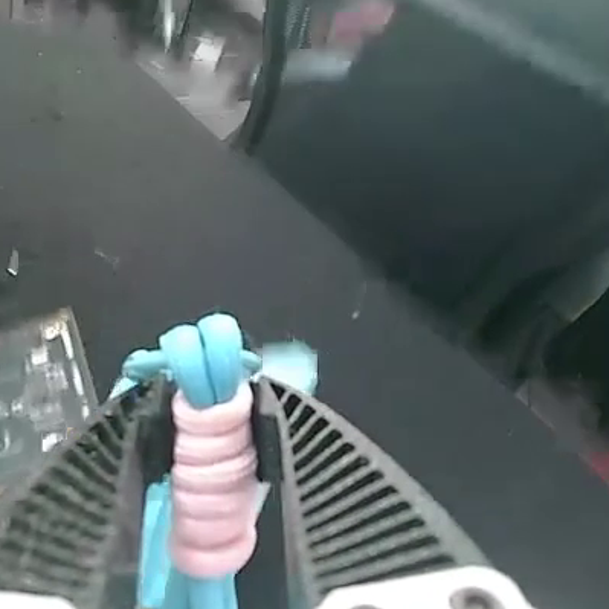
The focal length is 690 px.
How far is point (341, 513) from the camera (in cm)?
9.2
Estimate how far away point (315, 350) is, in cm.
45.8
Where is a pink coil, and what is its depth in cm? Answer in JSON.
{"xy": [212, 475], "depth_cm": 11.9}
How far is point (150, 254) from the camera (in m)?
0.474
